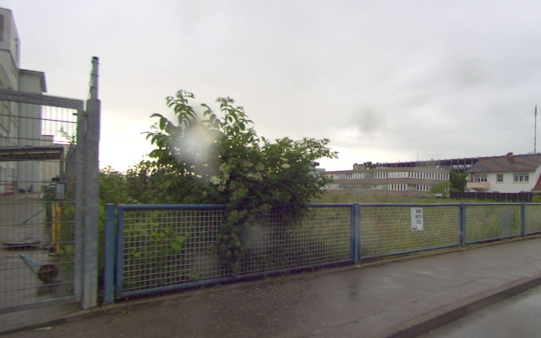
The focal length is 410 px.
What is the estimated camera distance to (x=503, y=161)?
67682 millimetres

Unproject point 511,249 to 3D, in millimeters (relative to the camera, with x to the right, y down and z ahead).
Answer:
(5756, 1853, 9419)

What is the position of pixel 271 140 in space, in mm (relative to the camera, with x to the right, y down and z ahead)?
(18, -408, 6195)

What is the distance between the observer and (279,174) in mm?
6098

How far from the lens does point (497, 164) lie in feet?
221

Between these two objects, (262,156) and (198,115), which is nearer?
(198,115)

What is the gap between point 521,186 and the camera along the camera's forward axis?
62.5 meters

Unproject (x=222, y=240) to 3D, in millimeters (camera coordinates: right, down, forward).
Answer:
(-630, 918, 5467)

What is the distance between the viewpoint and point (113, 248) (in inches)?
179

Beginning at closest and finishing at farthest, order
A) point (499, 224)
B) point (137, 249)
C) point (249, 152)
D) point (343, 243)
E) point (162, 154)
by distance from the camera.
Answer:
point (137, 249) < point (162, 154) < point (249, 152) < point (343, 243) < point (499, 224)

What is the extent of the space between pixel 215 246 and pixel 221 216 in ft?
1.53

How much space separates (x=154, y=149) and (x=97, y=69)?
1.36m

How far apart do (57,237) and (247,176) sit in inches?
94.3

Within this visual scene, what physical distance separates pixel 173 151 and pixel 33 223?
2132mm

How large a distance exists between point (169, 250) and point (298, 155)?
2.30 metres

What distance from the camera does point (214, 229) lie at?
5.52 metres

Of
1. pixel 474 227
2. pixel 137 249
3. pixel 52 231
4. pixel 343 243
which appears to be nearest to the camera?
pixel 52 231

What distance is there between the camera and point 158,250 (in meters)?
5.03

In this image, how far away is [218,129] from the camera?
5.77m

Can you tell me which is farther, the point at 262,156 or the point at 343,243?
the point at 343,243

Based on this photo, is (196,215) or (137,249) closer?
(137,249)

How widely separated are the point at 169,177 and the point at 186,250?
47.6 inches

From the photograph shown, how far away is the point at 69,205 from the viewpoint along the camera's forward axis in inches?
170
